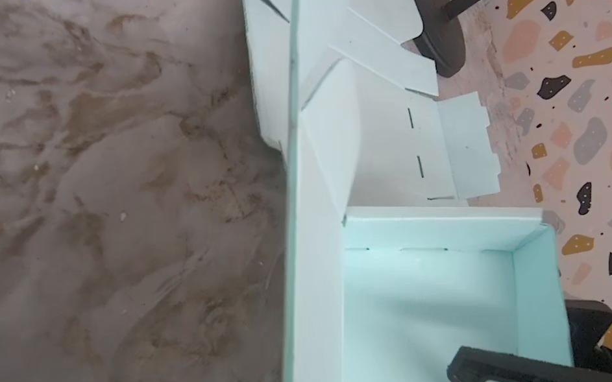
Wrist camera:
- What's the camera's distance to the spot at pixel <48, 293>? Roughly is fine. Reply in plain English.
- From the lens, the spot at pixel <48, 293> is about 6 in away.
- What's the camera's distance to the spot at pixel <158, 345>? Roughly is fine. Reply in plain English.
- From the lens, the spot at pixel <158, 345> is about 7 in away.
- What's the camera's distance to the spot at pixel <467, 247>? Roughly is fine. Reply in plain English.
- From the lens, the spot at pixel <467, 247> is about 10 in away.
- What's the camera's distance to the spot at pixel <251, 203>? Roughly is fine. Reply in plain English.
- From the lens, the spot at pixel <251, 203> is about 9 in away.
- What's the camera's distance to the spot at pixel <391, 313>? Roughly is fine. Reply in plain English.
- From the lens, the spot at pixel <391, 313> is about 9 in away.
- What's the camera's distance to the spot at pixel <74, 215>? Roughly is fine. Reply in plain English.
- From the lens, the spot at pixel <74, 215> is about 7 in away.
